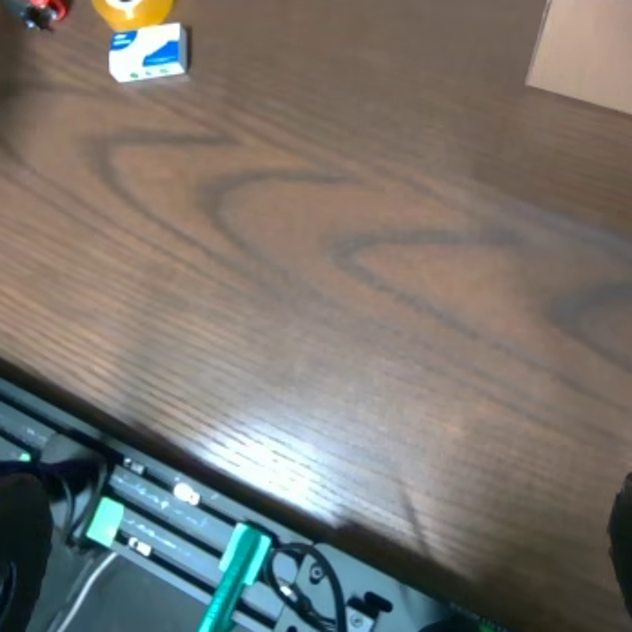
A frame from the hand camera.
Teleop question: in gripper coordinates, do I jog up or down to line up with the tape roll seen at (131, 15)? Up
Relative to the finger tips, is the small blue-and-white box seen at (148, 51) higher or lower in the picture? Higher
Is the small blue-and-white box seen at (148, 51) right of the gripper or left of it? Left
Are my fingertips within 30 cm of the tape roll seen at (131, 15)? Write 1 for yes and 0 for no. 0
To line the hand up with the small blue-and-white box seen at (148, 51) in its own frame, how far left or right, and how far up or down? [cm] Left 12.3 cm, up 6.2 cm
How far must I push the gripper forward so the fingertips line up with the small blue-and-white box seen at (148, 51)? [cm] 36.9 cm
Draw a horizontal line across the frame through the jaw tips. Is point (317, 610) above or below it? Below
